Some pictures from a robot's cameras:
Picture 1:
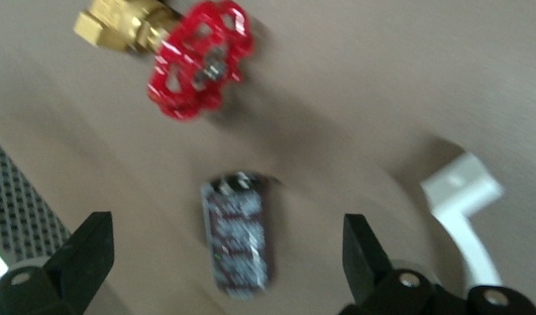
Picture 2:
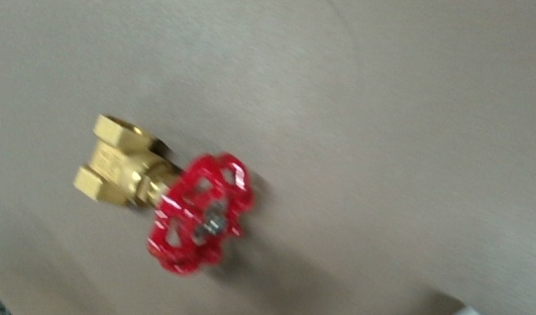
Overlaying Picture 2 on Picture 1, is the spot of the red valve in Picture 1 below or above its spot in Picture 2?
above
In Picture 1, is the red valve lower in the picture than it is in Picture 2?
no
